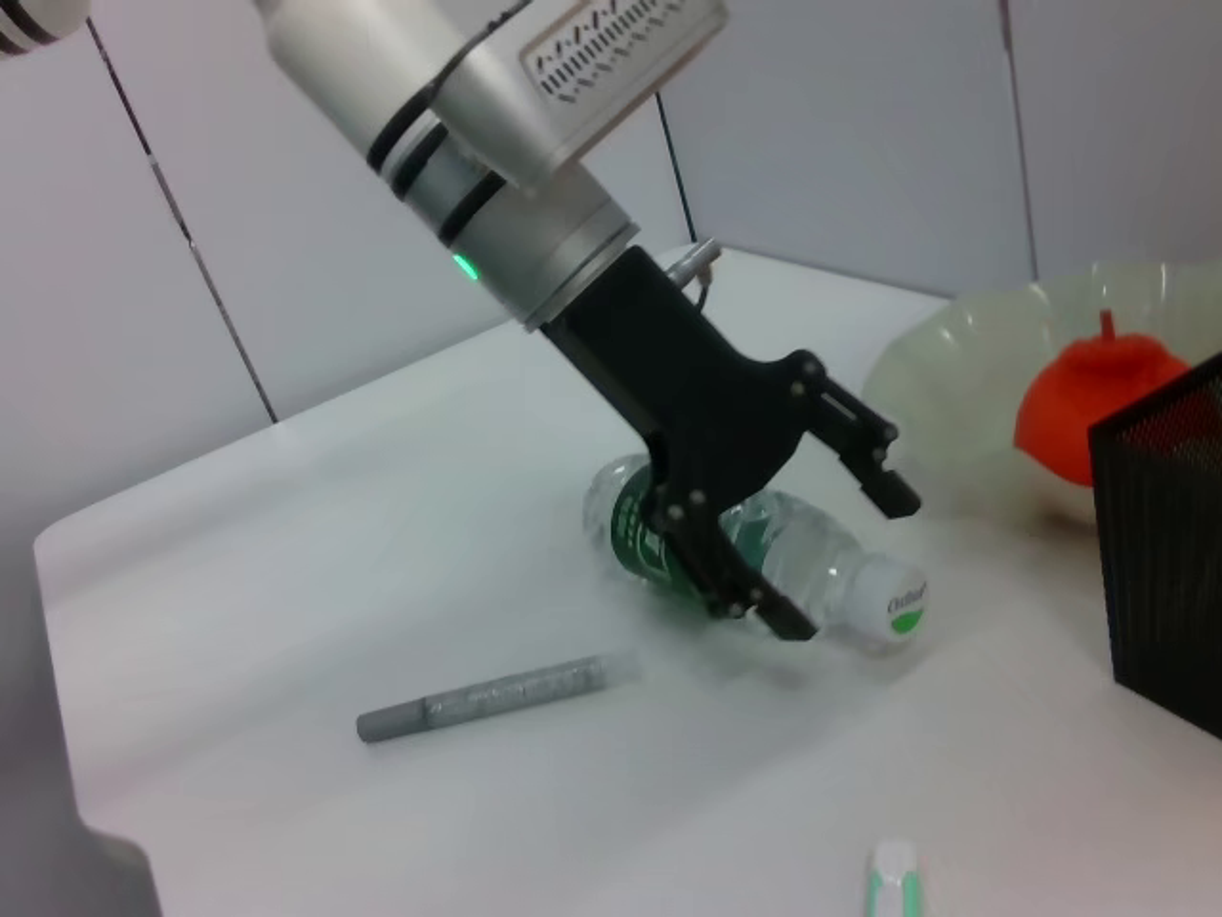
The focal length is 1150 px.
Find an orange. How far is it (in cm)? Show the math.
Pixel: (1098, 392)
Edge pixels: (1039, 460), (1144, 334)
Apparent span = √((1144 - 1039)² + (460 - 334)²) = 164 px
Physical span ≈ 7.3 cm
Depth = focal length · physical span / apparent span = 1150 · 7.3 / 164 = 51.2 cm
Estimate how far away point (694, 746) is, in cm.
46.3
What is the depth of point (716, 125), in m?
0.928
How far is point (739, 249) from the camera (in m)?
0.988
